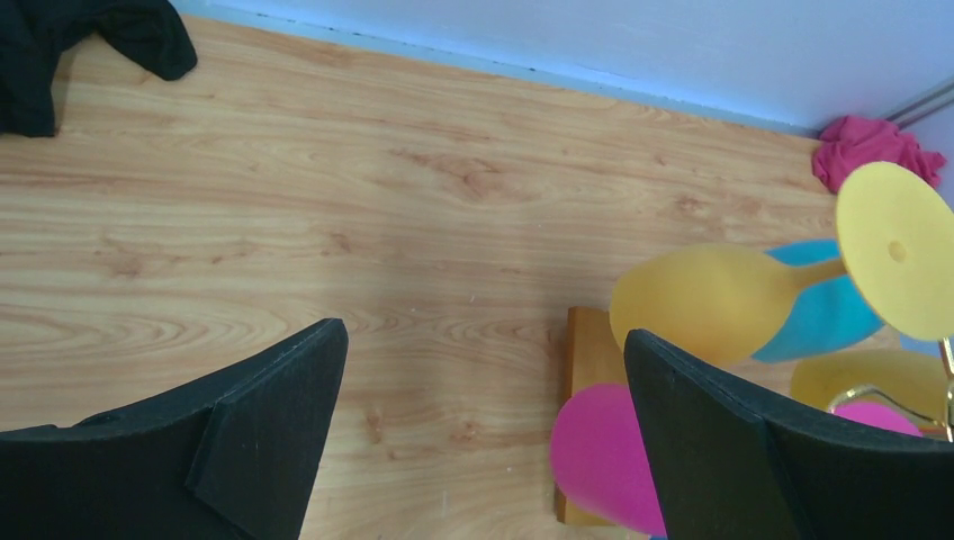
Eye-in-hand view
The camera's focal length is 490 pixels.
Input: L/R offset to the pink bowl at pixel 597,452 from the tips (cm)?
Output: I'd say 6.6 cm to the right.
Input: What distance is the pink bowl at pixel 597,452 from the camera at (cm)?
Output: Maybe 28.1 cm.
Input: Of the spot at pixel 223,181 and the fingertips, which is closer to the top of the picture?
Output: The spot at pixel 223,181 is nearer the top of the picture than the fingertips.
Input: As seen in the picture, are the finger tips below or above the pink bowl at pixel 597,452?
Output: In the picture, the finger tips are above the pink bowl at pixel 597,452.
